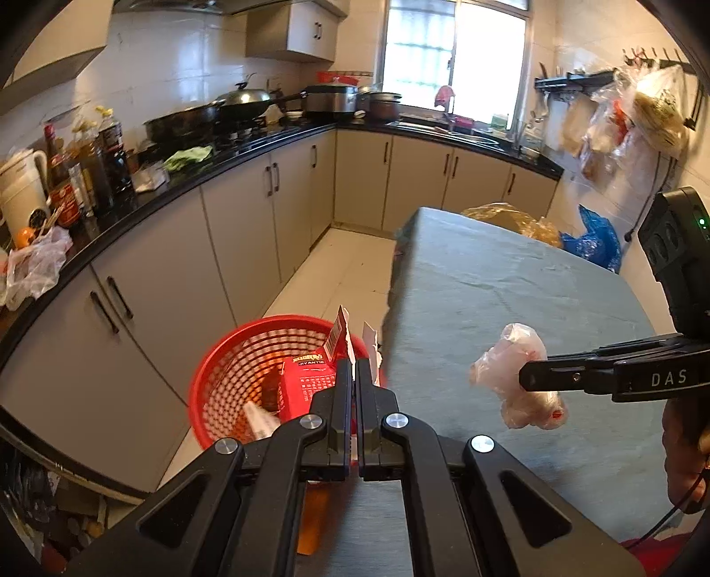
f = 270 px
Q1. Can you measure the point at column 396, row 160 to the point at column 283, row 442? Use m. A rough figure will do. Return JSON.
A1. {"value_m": 1.69}

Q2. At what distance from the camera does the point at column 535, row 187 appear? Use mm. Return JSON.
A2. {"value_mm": 1300}

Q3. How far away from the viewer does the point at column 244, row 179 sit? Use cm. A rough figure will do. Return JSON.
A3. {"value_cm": 83}

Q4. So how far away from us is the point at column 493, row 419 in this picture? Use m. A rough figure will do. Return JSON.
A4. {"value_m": 0.24}

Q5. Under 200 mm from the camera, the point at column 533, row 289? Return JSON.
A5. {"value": false}

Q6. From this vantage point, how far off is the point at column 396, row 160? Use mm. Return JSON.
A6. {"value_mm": 1496}

